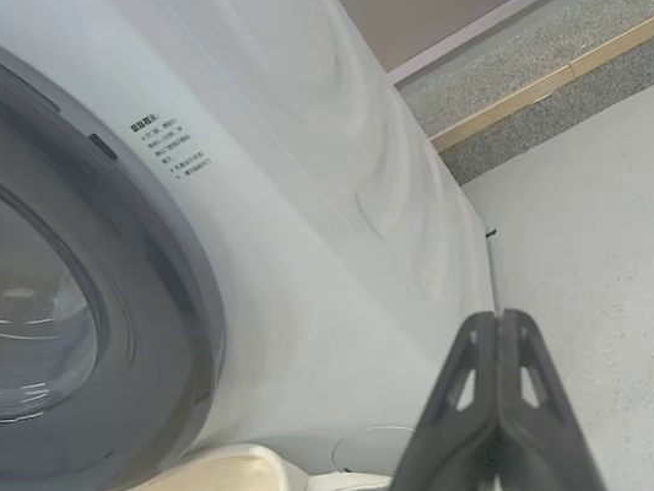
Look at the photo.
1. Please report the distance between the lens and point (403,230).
I'd estimate 62.1 cm.
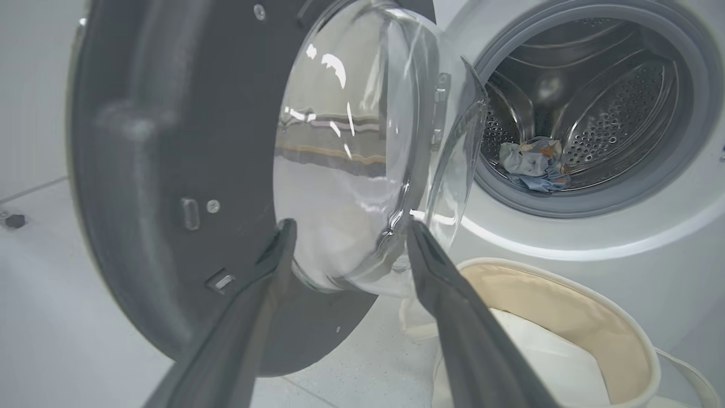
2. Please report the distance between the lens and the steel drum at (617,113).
I'd estimate 62.6 cm.
